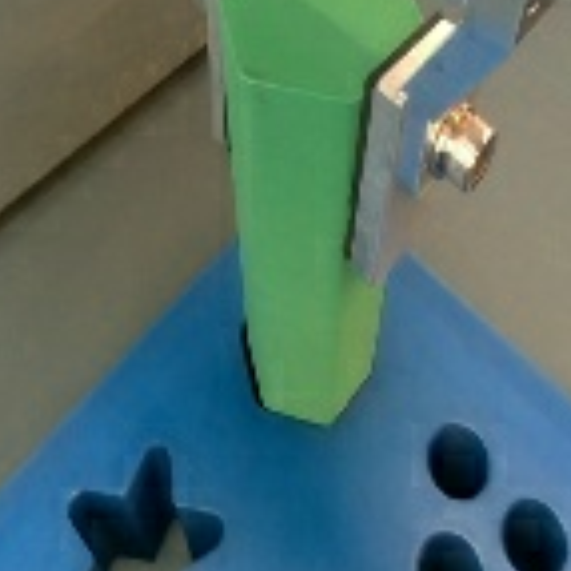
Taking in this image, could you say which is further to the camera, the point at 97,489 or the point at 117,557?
the point at 117,557

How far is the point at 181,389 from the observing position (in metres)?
0.204

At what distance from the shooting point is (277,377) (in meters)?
0.178

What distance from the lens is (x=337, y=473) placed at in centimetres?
19.1

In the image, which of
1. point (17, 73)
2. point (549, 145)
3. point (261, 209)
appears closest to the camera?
point (261, 209)

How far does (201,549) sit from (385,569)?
0.060 metres

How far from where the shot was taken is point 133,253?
0.290m

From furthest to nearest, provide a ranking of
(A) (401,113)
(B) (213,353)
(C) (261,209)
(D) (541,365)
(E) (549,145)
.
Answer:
(E) (549,145) → (D) (541,365) → (B) (213,353) → (C) (261,209) → (A) (401,113)

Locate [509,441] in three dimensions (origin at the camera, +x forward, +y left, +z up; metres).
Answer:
(0.195, -0.070, -0.036)

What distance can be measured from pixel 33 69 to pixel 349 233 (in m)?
0.220

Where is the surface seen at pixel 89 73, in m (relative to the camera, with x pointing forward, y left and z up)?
(0.312, 0.098, 0.080)

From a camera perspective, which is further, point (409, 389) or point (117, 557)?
point (117, 557)

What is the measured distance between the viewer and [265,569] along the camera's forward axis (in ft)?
0.585

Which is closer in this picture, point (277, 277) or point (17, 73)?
point (277, 277)

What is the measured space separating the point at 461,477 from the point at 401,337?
0.040 m

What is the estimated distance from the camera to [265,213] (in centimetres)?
13.6

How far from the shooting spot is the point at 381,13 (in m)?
0.125

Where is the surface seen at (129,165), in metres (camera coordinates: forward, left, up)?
(0.314, 0.078, 0.045)

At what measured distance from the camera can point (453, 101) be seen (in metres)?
0.107

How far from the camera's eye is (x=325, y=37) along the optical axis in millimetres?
122

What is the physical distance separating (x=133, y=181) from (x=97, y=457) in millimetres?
141

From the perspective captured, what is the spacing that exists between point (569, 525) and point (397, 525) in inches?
1.98

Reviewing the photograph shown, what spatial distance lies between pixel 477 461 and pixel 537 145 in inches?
6.59
